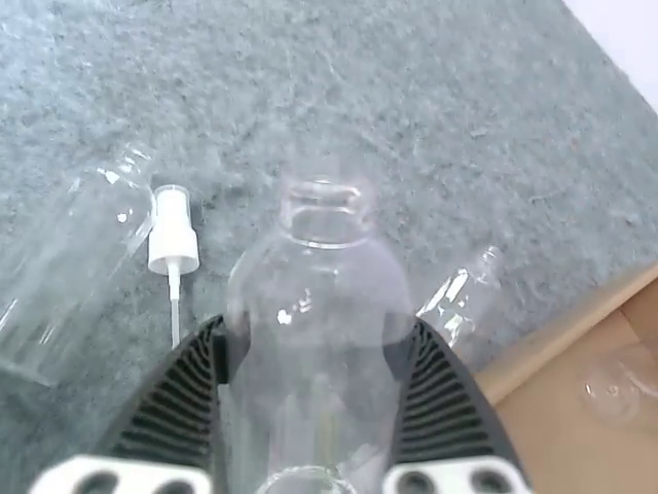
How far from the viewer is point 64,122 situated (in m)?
0.24

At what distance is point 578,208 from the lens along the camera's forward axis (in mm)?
327

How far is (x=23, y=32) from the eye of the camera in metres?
0.26

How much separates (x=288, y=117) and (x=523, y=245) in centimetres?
17.1

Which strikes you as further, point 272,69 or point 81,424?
point 272,69

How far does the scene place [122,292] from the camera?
0.727ft

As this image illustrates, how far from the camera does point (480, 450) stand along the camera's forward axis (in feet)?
0.28

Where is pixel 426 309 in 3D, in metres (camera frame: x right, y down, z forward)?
(0.050, 0.035, 0.264)

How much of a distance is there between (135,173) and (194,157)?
0.105 ft

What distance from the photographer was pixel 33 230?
0.22 metres

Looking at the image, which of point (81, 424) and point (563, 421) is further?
point (563, 421)

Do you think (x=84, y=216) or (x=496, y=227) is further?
(x=496, y=227)

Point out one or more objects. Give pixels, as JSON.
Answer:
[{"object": "clear uncapped plastic bottle", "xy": [309, 279]}]

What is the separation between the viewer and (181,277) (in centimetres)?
23.2

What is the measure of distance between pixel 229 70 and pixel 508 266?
8.33 inches

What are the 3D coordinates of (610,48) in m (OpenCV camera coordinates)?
(0.233, -0.171, 0.398)

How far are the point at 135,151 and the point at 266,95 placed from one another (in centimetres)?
8.6

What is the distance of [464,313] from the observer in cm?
27.0
